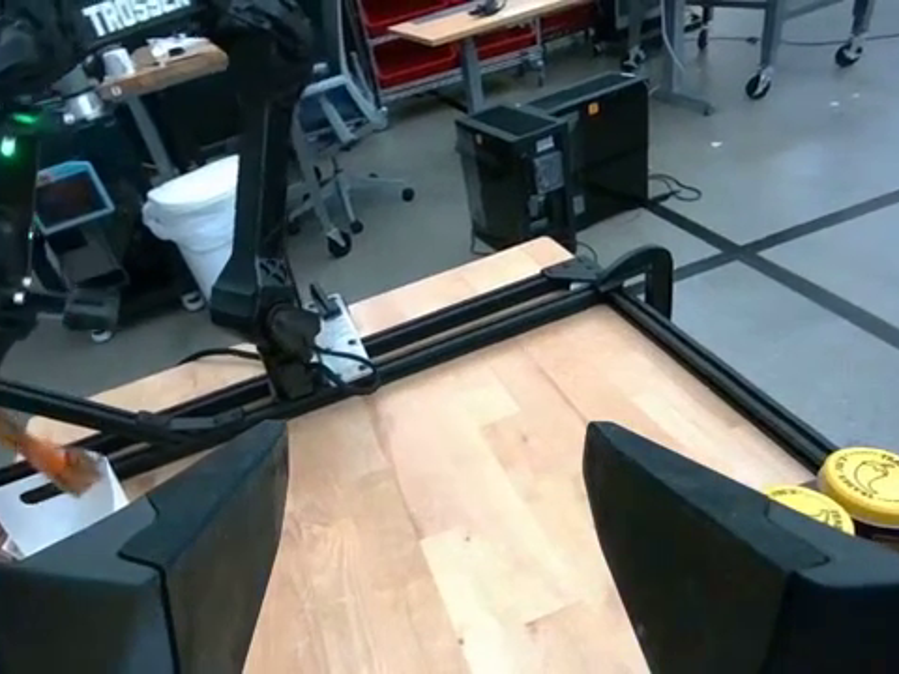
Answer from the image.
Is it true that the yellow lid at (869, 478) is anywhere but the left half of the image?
Yes
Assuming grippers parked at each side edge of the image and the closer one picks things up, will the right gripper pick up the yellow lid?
Yes
